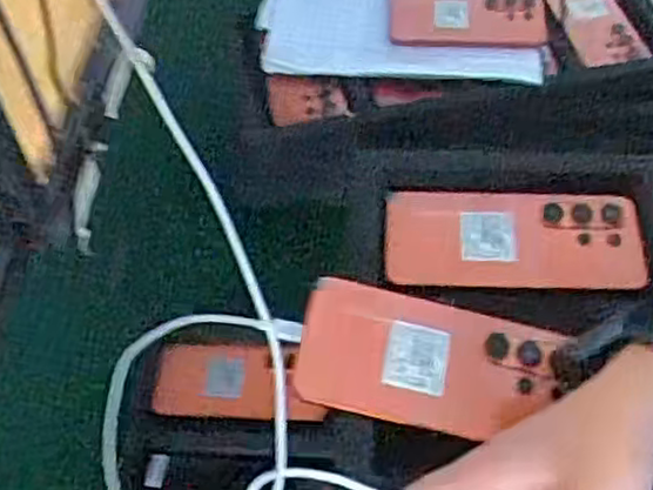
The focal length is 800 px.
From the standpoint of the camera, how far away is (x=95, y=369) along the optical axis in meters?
0.50

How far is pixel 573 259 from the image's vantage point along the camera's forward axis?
0.52 metres

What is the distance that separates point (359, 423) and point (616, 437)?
0.15 metres

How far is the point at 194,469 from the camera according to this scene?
742 millimetres

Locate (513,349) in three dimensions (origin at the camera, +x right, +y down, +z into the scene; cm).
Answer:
(11.0, 6.2, 46.7)

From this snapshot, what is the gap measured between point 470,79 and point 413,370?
414mm

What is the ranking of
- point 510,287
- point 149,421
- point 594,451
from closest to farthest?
point 594,451
point 510,287
point 149,421

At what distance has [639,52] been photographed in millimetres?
798

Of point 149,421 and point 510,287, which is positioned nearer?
point 510,287

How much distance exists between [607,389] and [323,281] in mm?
181

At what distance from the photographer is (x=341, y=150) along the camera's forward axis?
0.80m

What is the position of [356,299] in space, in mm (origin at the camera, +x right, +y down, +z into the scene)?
(18, 32, 471)

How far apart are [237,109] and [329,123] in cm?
9.2

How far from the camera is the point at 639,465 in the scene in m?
0.34

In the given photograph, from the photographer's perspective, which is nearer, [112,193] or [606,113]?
[112,193]

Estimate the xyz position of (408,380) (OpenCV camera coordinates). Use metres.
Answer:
(0.047, 0.077, 0.456)

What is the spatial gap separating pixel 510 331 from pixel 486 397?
0.142 feet

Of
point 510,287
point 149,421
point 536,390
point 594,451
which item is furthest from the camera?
point 149,421

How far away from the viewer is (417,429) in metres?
0.45

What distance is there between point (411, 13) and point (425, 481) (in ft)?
1.91

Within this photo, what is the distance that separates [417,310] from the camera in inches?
18.66

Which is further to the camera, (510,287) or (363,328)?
(510,287)

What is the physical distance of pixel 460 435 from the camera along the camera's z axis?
0.44 m
